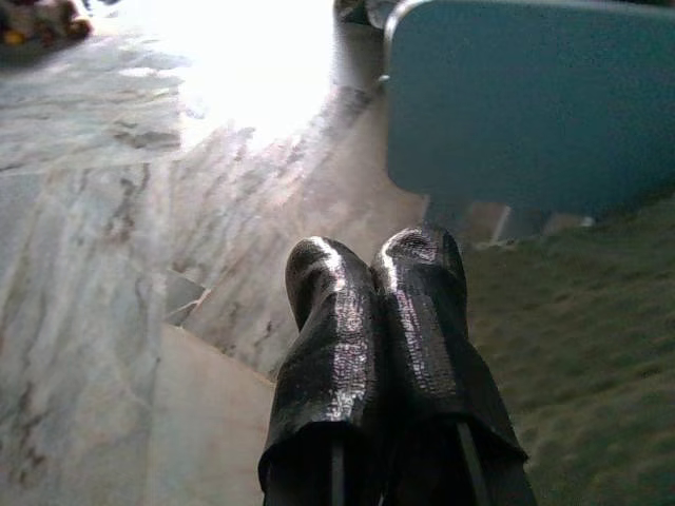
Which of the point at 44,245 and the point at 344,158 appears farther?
the point at 344,158

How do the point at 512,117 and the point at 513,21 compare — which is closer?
the point at 513,21

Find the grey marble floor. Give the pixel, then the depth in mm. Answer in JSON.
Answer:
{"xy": [116, 211], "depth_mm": 964}

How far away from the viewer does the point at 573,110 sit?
36.9cm

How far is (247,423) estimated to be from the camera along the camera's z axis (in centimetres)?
74.8

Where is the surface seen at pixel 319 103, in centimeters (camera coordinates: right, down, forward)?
(-6.7, -42.1, 119.8)

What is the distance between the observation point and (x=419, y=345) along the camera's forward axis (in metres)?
0.060

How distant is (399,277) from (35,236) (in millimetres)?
1078

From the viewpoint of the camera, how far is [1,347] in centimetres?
79.3

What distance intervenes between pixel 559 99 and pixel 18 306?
973 mm

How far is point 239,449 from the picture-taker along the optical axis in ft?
2.377

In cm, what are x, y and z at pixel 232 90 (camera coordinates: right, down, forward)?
(-31.0, -46.4, 120.7)

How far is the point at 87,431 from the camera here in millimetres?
725

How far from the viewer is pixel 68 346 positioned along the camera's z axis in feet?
2.634

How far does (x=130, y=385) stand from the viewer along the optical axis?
0.772 m

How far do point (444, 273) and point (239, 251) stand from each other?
0.884 metres

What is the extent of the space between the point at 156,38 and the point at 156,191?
627mm

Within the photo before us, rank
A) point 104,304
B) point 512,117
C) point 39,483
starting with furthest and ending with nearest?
point 104,304 → point 39,483 → point 512,117
